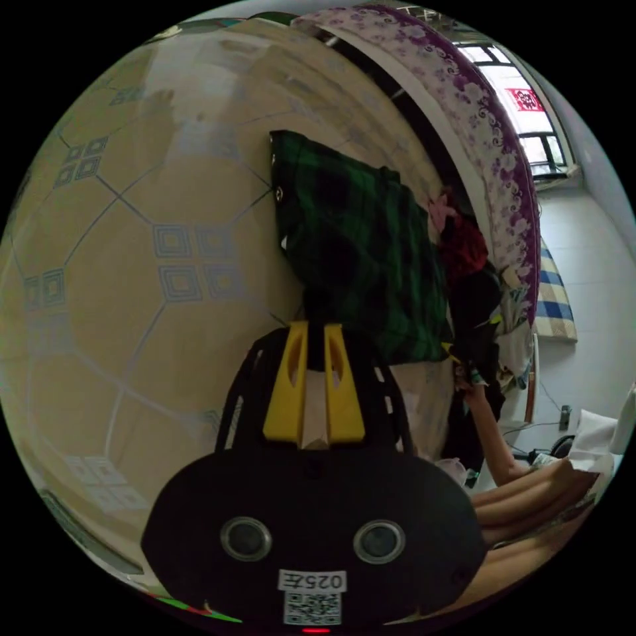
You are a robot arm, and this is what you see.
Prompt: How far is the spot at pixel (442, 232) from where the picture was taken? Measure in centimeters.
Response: Somewhere near 79.0cm.

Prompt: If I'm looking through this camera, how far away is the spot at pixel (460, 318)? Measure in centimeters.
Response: 80.2cm from the camera.

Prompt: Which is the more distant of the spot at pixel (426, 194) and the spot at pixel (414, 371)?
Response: It would be the spot at pixel (426, 194).

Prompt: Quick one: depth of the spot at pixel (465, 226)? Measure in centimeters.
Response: 76.0cm or so.

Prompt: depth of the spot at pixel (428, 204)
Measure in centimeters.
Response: 73.3cm or so.

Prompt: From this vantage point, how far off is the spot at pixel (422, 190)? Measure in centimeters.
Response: Depth: 69.4cm.

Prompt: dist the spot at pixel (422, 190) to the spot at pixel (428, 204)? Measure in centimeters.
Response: Close to 8.1cm.

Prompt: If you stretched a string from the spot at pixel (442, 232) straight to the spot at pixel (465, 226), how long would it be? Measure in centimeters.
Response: Around 17.3cm.

